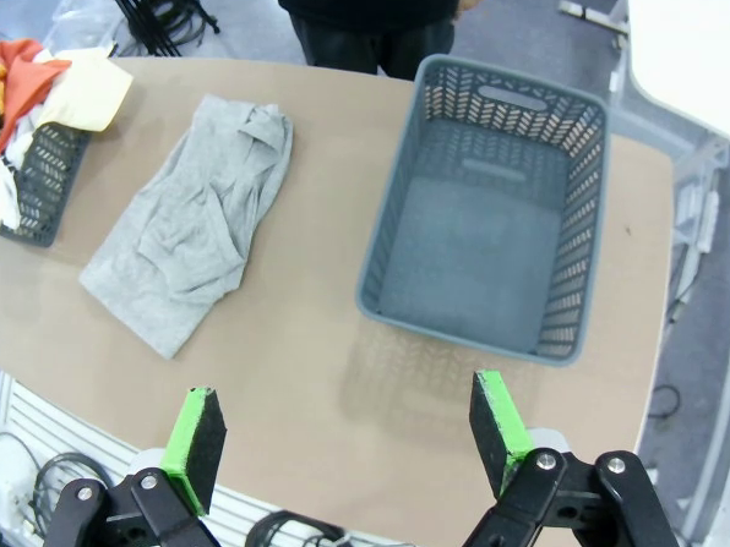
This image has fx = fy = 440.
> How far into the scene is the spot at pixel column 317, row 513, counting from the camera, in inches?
Depth: 19.4 inches.
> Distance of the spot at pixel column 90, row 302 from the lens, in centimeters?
It's roughly 57.2 centimeters from the lens.
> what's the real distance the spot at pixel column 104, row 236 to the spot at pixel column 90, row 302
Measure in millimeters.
The distance is about 102 millimeters.
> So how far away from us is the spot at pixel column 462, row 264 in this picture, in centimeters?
The depth is 52.9 centimeters.
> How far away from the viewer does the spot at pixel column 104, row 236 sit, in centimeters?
Somewhere near 59.0 centimeters.
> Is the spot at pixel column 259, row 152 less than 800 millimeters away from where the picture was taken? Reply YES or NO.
YES.
